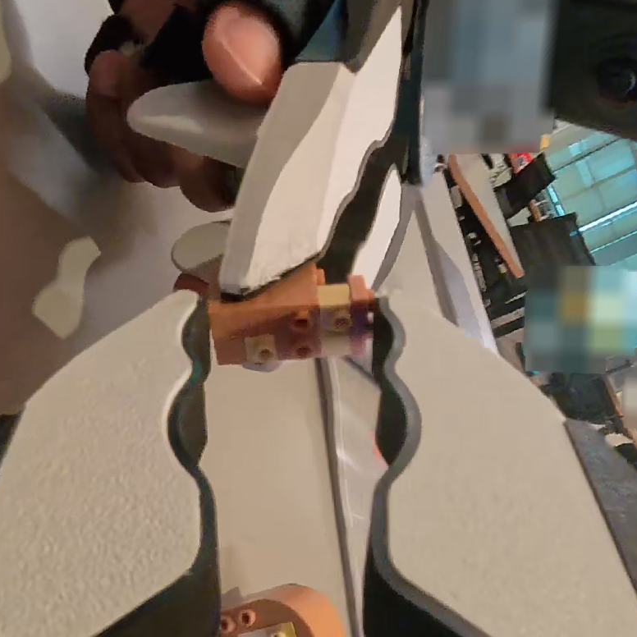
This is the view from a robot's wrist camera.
- Quick one: depth of the point at (132, 300)? I need it in centimeters. Roughly is fine. Format: JSON
- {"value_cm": 23}
- how far is it the point at (256, 34) to the point at (258, 598)
I need it in centimeters. Roughly is fine. Format: JSON
- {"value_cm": 15}
- Which sits further from the lens, the point at (376, 345) or the point at (256, 34)? Format: JSON
- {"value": "point at (256, 34)"}
- Tell me how far into the scene the point at (258, 598) sits, measured from the camera. I need it in centimeters. Roughly is fine. Format: JSON
- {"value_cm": 19}
- In the actual world, the point at (132, 300) is how far from the point at (376, 345)? I need it in centimeters. Roughly is fine. Format: JSON
- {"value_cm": 13}
